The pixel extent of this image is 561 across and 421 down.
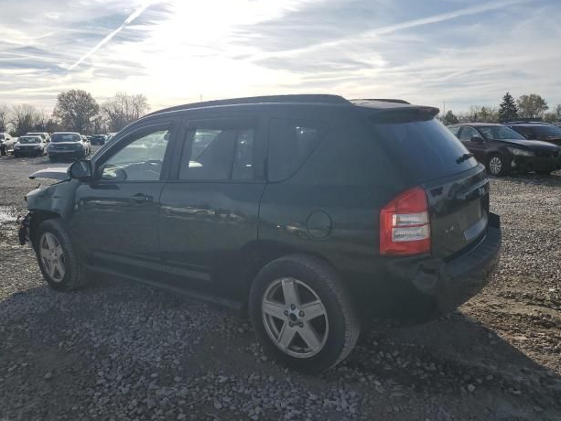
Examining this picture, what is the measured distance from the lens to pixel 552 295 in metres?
4.35

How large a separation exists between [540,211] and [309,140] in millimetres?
6789

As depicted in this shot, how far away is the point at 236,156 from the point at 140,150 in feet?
3.80

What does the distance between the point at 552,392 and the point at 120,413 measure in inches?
102

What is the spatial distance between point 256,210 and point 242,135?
63 cm

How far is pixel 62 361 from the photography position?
136 inches

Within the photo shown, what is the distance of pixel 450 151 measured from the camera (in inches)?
135

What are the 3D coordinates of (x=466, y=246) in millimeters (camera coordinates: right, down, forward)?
(1251, 243, 3222)

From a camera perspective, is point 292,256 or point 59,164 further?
point 59,164

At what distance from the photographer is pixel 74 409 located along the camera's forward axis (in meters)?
2.87

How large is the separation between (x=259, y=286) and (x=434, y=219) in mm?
1238

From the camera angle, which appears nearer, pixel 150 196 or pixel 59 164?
pixel 150 196

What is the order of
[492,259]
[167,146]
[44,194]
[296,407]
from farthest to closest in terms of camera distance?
[44,194] → [167,146] → [492,259] → [296,407]

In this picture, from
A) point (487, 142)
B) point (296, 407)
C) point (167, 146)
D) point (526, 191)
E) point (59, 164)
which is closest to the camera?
point (296, 407)

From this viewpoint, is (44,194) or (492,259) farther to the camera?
(44,194)

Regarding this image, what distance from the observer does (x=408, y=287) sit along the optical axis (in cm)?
281

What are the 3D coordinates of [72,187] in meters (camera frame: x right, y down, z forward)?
(-2.03, -0.23, 4.66)

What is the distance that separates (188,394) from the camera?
300 cm

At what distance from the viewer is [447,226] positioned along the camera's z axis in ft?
9.75

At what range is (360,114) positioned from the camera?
312cm

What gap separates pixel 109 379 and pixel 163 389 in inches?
16.8

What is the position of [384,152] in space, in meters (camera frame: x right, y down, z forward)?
(0.65, -0.36, 2.96)

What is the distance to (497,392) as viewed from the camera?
2.91 meters
